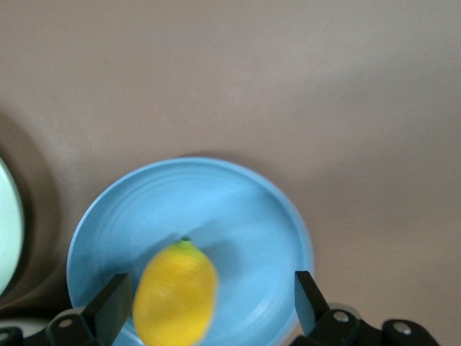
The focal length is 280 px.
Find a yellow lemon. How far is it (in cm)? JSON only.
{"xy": [175, 292], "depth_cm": 19.9}
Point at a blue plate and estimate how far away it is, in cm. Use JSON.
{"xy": [237, 208], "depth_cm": 23.3}
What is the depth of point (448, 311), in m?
0.275
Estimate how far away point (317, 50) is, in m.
0.220
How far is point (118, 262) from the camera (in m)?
0.236
